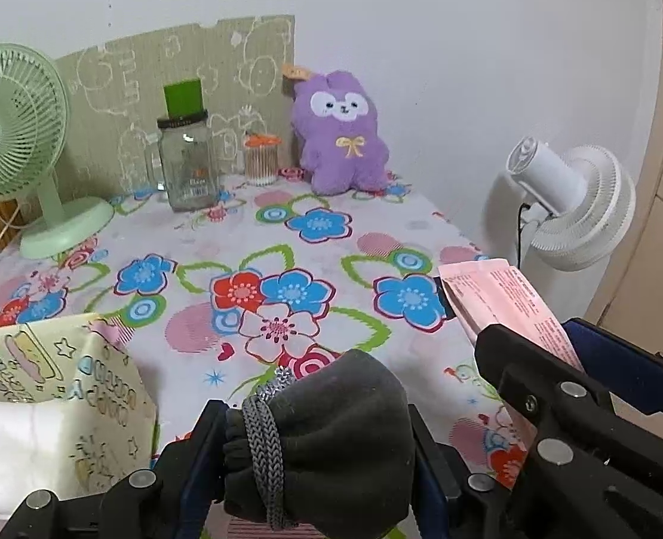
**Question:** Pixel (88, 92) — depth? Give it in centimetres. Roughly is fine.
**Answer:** ~47 cm

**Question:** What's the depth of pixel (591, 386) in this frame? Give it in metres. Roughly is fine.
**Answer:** ~0.07 m

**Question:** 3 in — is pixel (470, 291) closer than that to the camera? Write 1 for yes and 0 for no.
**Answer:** 0

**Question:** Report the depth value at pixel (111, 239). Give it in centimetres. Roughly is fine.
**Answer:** ~45 cm

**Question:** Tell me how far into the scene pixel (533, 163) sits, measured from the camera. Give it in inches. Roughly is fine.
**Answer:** ~23 in

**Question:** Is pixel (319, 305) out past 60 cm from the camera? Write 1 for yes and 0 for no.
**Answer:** 0

